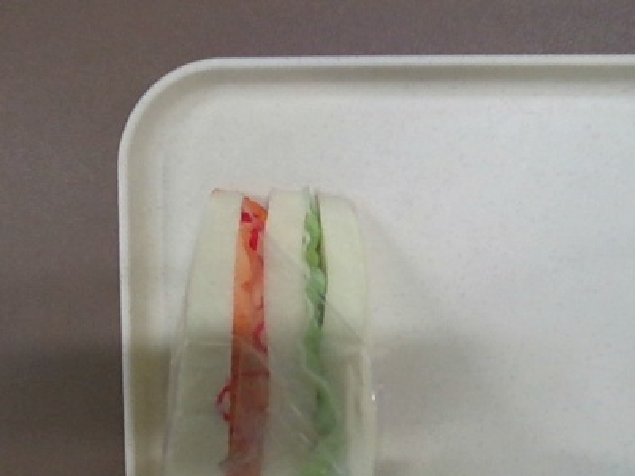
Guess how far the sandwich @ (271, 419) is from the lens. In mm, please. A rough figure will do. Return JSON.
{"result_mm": 156}
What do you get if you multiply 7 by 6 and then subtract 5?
You get 37.
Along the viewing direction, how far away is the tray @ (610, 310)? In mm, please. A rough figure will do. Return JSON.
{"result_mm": 193}
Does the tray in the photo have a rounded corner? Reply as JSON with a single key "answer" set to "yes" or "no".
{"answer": "yes"}
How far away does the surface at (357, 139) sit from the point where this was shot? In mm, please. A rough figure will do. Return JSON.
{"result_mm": 206}
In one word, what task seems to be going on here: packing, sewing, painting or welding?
Packing
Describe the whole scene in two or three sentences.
A pale, off-white tray with a raised rim and a rounded corner sits on a brownish-grey surface. On its left side is a sandwich in clear wrapping, with white bread and layers of orange-red and green filling. The rest of the visible tray is empty.
